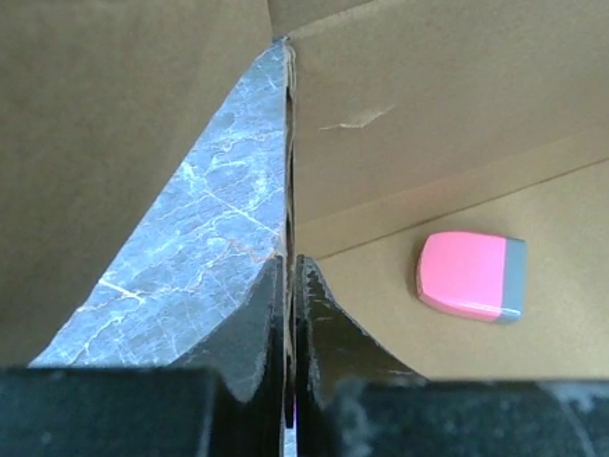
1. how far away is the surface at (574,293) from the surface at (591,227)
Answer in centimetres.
about 5 cm
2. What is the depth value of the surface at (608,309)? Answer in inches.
about 12 in
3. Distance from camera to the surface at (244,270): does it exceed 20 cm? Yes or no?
yes
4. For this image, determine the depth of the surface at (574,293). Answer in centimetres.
about 31 cm
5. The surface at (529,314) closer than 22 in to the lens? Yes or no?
yes
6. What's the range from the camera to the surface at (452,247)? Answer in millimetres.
about 291 mm
